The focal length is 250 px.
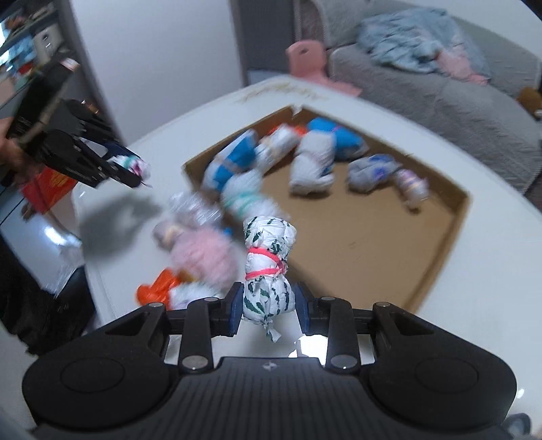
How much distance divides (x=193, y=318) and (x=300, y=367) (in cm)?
4.1

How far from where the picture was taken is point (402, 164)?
0.952 ft

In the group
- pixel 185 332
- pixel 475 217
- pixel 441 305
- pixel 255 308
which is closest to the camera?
pixel 185 332

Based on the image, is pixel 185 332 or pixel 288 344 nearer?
pixel 185 332

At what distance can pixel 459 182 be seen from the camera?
0.30m

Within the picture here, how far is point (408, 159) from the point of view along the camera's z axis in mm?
281

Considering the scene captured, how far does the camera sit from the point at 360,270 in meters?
0.24

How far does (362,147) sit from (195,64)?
1.12 meters

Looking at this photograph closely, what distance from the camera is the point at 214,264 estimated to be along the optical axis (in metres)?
0.22

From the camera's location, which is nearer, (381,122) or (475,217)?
(475,217)

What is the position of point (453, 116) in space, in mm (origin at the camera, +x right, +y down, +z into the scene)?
(686, -445, 705)

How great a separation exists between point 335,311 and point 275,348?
0.14m

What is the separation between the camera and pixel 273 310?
11.8 centimetres

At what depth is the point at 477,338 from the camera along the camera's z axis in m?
0.18

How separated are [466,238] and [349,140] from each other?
201mm

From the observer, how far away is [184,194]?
0.915ft

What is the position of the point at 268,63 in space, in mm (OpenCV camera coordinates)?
(-50, -1372, 1705)

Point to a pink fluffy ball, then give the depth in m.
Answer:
(203, 257), 0.216 m
